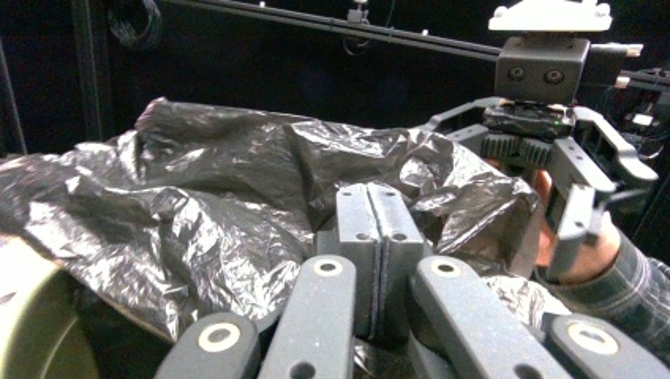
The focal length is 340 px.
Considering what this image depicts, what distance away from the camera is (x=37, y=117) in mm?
1228

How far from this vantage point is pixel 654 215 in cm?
106.3

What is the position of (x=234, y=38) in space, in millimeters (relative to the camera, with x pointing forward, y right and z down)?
(1272, -374, -563)

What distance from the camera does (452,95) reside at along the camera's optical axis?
118.1 cm

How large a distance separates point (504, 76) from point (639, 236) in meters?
1.248

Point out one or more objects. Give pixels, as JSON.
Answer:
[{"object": "bag", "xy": [237, 206]}]

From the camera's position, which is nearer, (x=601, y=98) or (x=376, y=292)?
(x=376, y=292)

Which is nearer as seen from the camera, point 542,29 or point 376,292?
point 376,292

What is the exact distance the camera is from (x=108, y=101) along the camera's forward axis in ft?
4.607

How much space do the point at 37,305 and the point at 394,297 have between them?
0.490 ft

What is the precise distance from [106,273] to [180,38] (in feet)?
4.719

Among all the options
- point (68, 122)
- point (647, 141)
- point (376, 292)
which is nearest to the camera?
point (376, 292)

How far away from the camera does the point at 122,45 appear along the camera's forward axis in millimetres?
1368

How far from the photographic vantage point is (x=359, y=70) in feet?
3.996

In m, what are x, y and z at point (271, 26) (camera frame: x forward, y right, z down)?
(1.226, -0.230, -0.588)

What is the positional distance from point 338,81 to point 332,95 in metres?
0.057

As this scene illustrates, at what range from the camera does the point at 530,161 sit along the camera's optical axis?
0.212 metres

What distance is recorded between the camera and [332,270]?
0.247 feet
